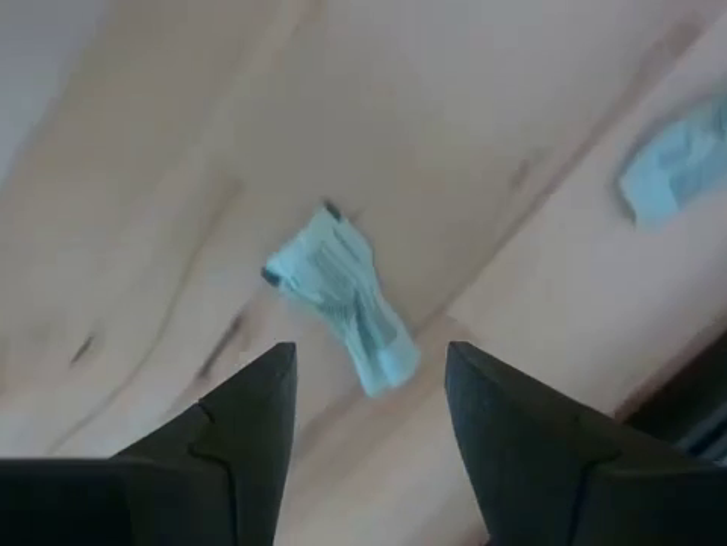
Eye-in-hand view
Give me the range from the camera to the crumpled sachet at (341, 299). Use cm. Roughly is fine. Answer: 15 cm
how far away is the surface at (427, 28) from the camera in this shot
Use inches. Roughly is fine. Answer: 5 in
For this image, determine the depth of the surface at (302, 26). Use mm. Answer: 129 mm
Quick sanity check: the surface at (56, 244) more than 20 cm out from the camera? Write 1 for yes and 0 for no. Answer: 0
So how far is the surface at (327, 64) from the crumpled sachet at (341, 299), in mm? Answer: 68 mm
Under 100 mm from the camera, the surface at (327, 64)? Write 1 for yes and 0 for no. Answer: 0
